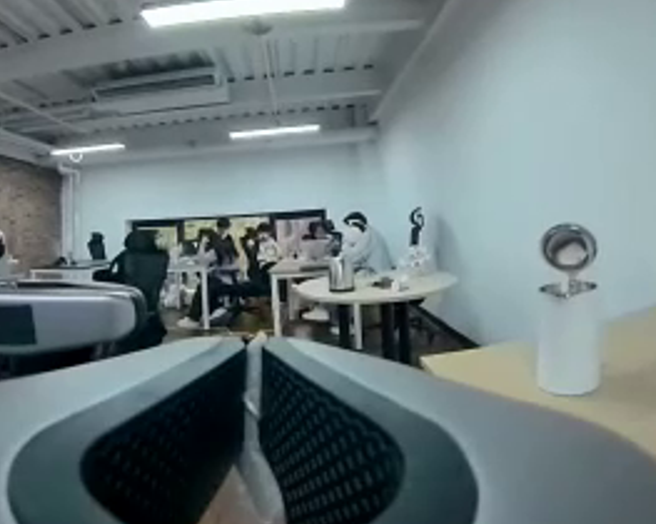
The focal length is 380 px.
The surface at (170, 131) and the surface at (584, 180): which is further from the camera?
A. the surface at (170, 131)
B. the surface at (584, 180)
A

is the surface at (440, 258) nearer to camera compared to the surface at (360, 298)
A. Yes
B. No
B

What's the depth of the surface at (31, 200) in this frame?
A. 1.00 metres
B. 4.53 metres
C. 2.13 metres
B

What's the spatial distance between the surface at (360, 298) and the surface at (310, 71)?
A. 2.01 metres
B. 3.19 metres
B

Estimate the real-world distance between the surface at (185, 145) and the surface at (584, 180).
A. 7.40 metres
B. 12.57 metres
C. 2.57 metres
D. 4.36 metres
D

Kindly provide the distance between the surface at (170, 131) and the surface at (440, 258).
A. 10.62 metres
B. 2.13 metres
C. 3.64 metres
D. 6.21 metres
C

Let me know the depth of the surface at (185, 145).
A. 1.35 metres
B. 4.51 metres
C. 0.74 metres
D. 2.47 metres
B

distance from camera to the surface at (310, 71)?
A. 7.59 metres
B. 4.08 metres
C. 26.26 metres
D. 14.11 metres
B

